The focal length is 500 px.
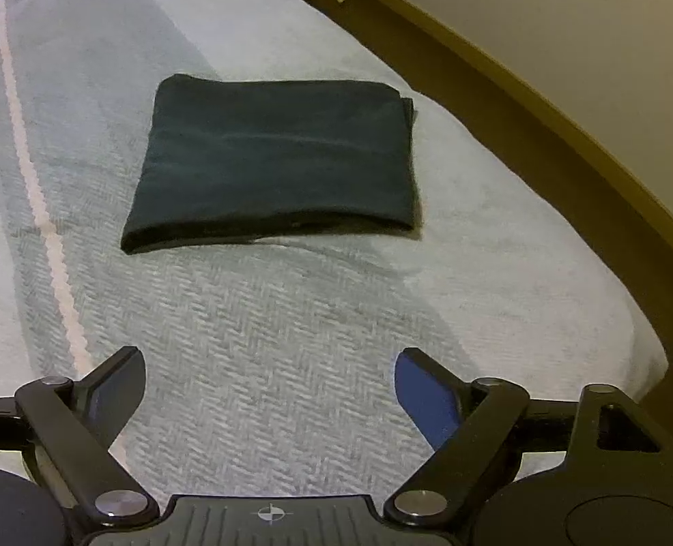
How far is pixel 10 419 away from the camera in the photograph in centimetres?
7.3

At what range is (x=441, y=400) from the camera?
0.105 meters

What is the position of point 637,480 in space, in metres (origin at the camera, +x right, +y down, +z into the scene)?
(0.046, 0.031, 0.063)

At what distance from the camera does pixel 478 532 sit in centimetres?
5.7

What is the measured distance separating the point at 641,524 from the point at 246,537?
5.2cm

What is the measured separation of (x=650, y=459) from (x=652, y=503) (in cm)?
1.2

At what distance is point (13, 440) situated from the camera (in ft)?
0.242

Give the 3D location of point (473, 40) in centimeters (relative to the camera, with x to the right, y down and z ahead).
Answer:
(48.4, -76.5, 156.1)

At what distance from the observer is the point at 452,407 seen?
0.100 metres

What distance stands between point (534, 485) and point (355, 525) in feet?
0.086

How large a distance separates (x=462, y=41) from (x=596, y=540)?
1806mm

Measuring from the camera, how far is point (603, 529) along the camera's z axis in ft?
0.178

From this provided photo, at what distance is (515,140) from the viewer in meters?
1.448

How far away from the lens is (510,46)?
1438 mm

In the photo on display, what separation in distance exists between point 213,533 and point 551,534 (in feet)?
0.138

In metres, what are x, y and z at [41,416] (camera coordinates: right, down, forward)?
(-0.049, 0.025, 0.074)

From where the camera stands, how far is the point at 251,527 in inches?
2.23

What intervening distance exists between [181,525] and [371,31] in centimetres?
195.7
